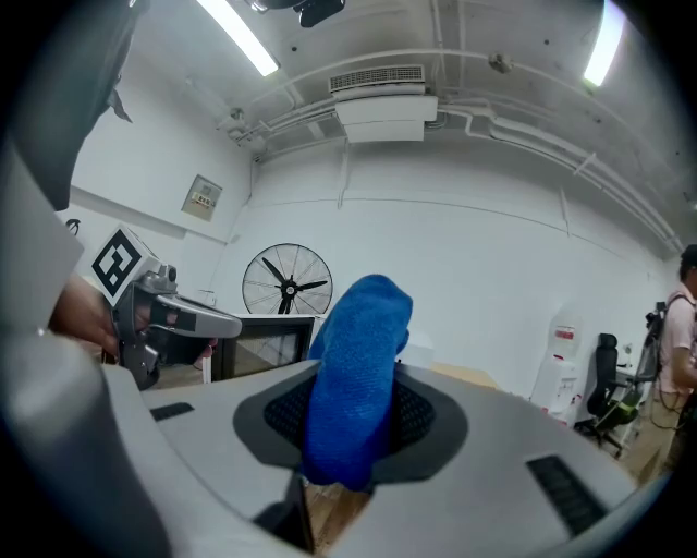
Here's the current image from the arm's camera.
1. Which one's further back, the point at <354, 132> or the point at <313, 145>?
The point at <313, 145>, I'd say.
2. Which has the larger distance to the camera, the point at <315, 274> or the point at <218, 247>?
The point at <218, 247> is further away.
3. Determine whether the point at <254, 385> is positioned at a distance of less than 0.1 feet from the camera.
No
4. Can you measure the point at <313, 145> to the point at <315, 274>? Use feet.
Around 6.8 feet, point to point.
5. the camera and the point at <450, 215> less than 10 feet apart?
Yes
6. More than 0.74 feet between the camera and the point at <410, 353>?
Yes
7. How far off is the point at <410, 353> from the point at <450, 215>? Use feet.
4.9 feet or so.
